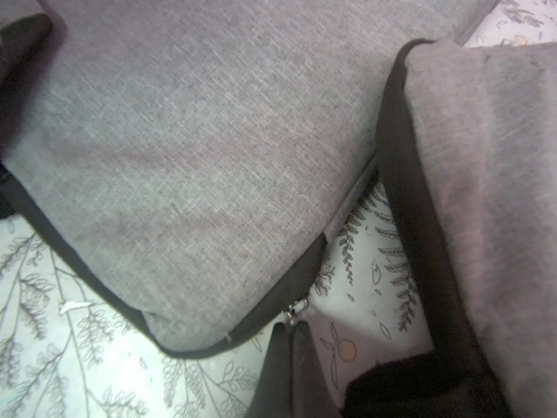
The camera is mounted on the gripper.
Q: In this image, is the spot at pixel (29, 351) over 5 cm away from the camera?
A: yes
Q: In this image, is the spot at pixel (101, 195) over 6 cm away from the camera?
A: yes
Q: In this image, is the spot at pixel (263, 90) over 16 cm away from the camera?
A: no
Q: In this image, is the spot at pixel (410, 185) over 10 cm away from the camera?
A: no
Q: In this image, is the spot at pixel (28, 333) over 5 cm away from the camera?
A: yes
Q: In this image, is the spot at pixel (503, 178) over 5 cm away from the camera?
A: yes
